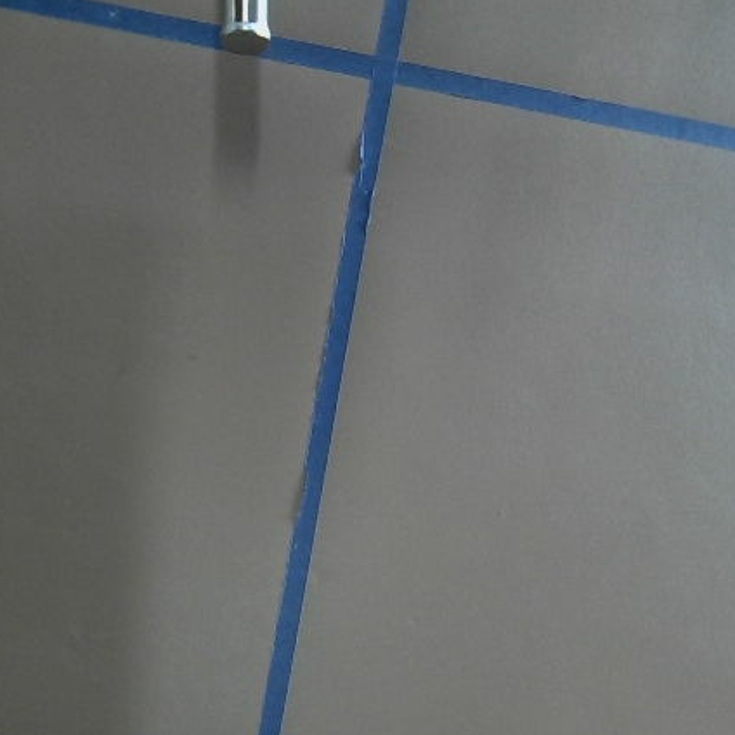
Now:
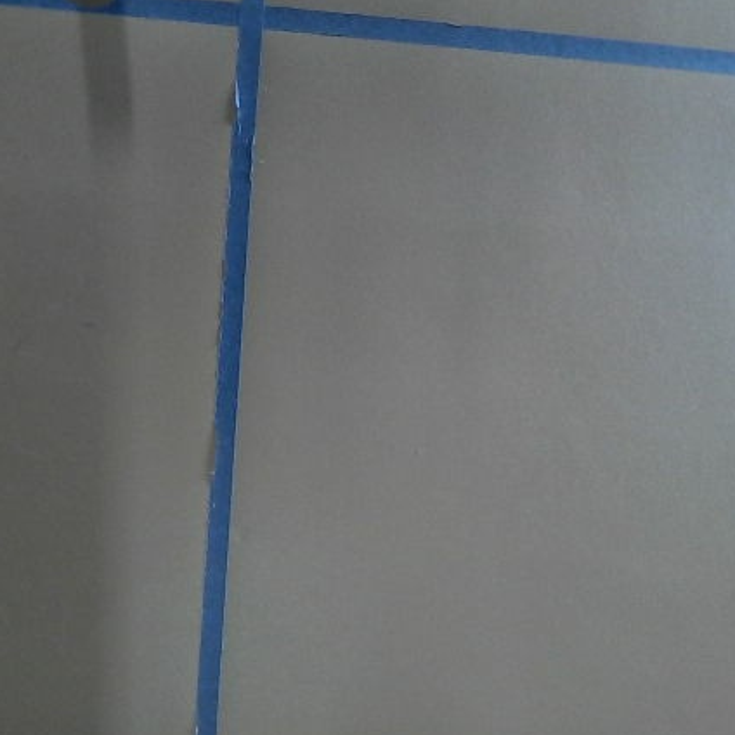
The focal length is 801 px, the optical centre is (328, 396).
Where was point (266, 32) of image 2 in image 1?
[396, 87]
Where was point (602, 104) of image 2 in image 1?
[716, 190]
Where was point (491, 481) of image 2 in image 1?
[568, 548]
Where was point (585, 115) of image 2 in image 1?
[698, 198]
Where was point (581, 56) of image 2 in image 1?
[701, 140]
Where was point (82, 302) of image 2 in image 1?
[188, 334]
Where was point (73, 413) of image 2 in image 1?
[168, 443]
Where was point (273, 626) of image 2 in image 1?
[340, 670]
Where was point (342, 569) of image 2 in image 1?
[414, 621]
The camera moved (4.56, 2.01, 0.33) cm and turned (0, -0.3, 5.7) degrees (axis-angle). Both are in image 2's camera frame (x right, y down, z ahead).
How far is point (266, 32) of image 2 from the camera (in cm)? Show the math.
Same point in image 1: (396, 87)
Lens distortion: small
Without the rotation = (396, 87) rotated by (0, 0.3, -5.7) degrees = (369, 81)
Disparity in x = 369 − 266 = 103 px
Pixels from centre = 369 − 328 = 41 px
Depth = (focal length × move right − pixels from centre × move ahead) / disparity = (801 × 4.56 − 41 × 0.33) / 103 = (3652.56 − 13.53) / 103 = 3639.03 / 103 = 35.3 cm
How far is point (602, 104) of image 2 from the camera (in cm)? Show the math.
Same point in image 1: (716, 190)
Lens distortion: small
Without the rotation = (716, 190) rotated by (0, 0.3, -5.7) degrees = (699, 152)
Disparity in x = 699 − 602 = 97 px
Pixels from centre = 699 − 328 = 371 px
Depth = (focal length × move right − pixels from centre × move ahead) / disparity = (801 × 4.56 − 371 × 0.33) / 97 = (3652.56 − 122.43) / 97 = 3530.13 / 97 = 36.4 cm
